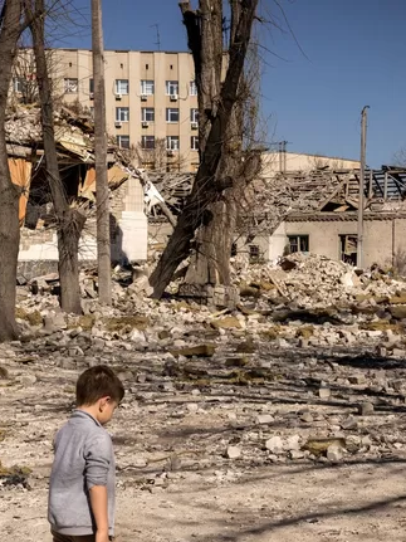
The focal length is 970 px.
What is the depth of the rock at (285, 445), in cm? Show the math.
Opposite edges: (264, 445), (301, 443)
True size ≈ 27.6 cm
Apparent size = √((301 - 264)² + (445 - 443)²) = 37 px
Depth = focal length · true size / apparent size = 970 · 27.6 / 37 = 723.6 cm
